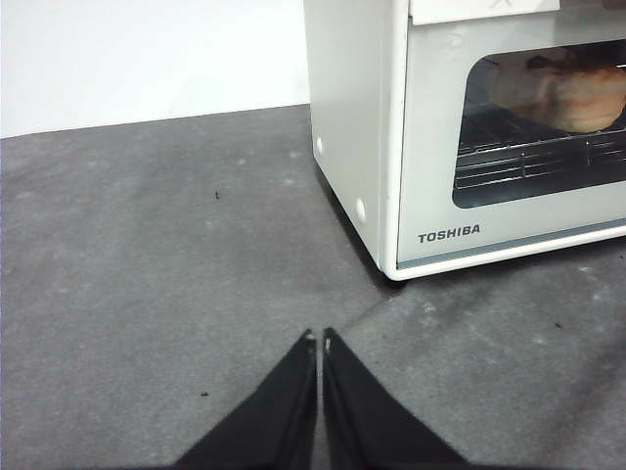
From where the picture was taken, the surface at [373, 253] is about 291 mm away.
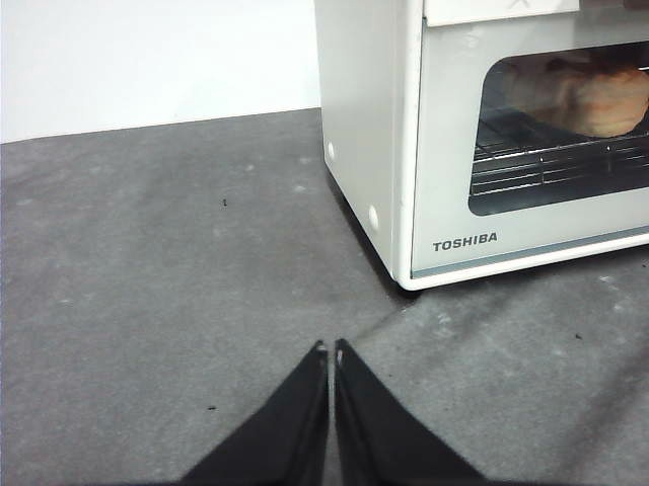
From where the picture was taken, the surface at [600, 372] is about 256 mm away.
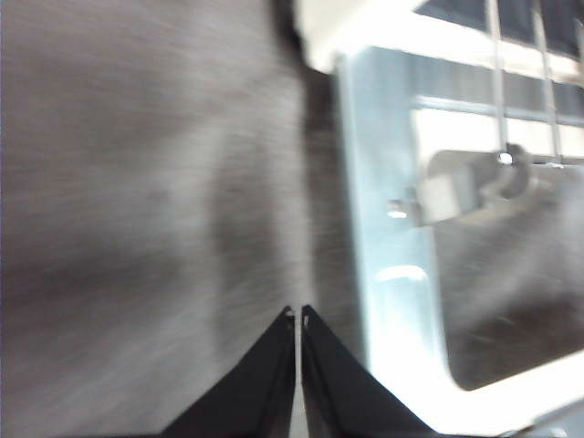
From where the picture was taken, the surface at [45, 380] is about 121 mm away.
